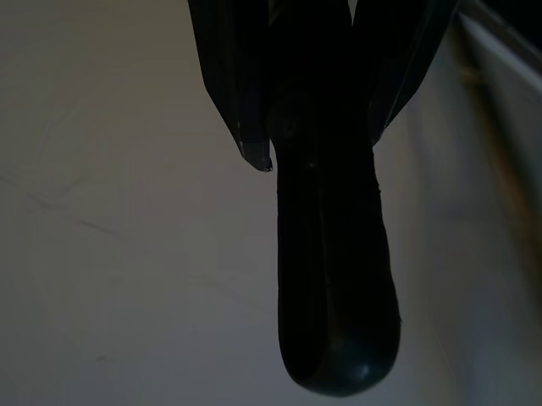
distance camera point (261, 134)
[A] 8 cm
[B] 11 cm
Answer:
A
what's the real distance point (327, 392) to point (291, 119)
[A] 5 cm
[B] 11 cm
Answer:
A
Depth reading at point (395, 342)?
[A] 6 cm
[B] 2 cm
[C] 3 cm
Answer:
A
